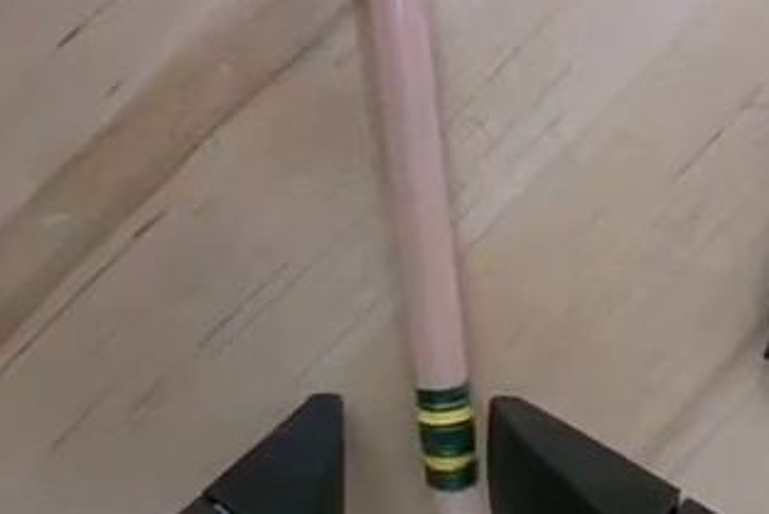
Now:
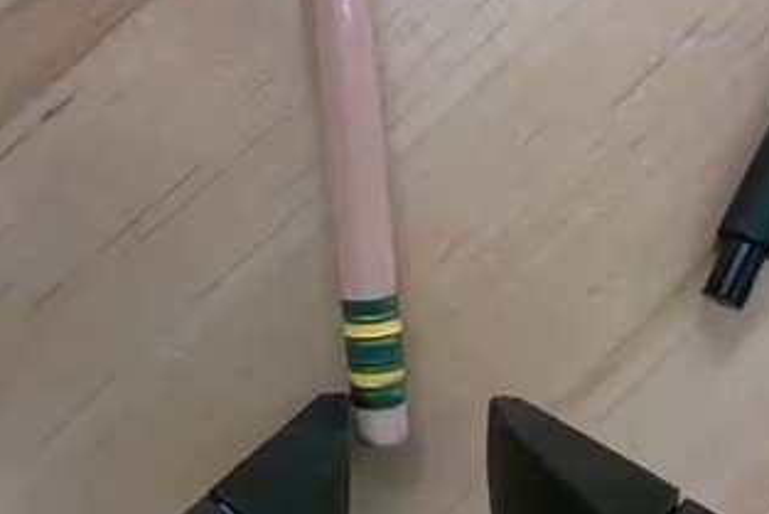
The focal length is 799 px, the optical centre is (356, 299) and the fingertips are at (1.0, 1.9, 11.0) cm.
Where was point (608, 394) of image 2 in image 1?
[676, 453]
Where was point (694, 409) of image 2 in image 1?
[759, 464]
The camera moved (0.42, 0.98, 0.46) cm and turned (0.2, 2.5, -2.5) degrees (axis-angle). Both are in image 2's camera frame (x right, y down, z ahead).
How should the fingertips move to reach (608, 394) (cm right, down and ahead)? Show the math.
Match in image 1: (676, 453)
Lens distortion: small
Corrected for the turn = (676, 453) rotated by (-0.2, -2.5, 2.5) degrees = (630, 466)
Parallax in y = 466 - 394 = 72 px
Pixels from centre = 466 - 299 = 167 px
Depth = (focal length * move down - pixels from centre * move ahead) / parallax = (799 * 0.98 - 167 * 0.46) / 72 = (783.02 - 76.82) / 72 = 706.2 / 72 = 9.8 cm
Right of the camera = (x - centre x) * depth / focal length = (608 - 356) * 9.8 / 799 = 3.1 cm
Down from the camera = (y - centre y) * depth / focal length = (394 - 299) * 9.8 / 799 = 1.2 cm
From the fingertips = (right, down, depth) - fingertips = (3.1, 1.2, 9.8) - (1.0, 1.9, 11.0) = (2.1, -0.7, -1.2) cm
Between the fingers? maybe
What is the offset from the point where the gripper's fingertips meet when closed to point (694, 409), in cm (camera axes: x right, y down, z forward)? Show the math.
Match in image 1: (759, 464)
Lens distortion: small
Corrected for the turn = (759, 464) rotated by (-0.2, -2.5, 2.5) degrees = (709, 480)
Parallax in y = 480 - 409 = 71 px
Pixels from centre = 480 - 299 = 181 px
Depth = (focal length * move down - pixels from centre * move ahead) / parallax = (799 * 0.98 - 181 * 0.46) / 71 = (783.02 - 83.26) / 71 = 699.76 / 71 = 9.9 cm
Right of the camera = (x - centre x) * depth / focal length = (694 - 356) * 9.9 / 799 = 4.2 cm
Down from the camera = (y - centre y) * depth / focal length = (409 - 299) * 9.9 / 799 = 1.4 cm
From the fingertips = (right, down, depth) - fingertips = (4.2, 1.4, 9.9) - (1.0, 1.9, 11.0) = (3.2, -0.5, -1.1) cm
Between the fingers? maybe
